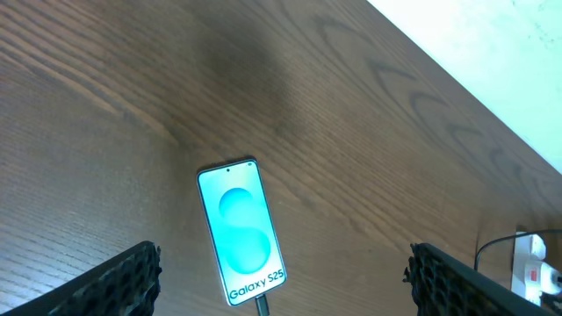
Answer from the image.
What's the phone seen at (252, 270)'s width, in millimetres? 68 millimetres
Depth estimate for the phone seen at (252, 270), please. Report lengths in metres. 0.309 metres
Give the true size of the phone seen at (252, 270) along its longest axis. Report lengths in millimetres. 147 millimetres
